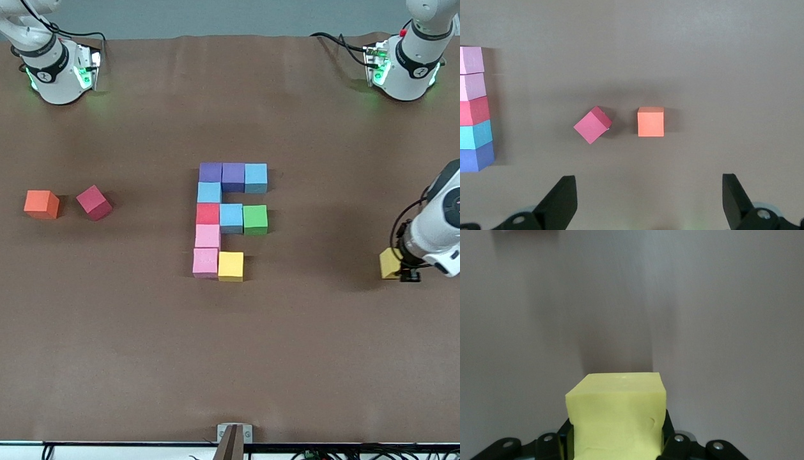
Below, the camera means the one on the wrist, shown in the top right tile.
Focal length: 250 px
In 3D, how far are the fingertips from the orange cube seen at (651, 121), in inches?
16.7 in

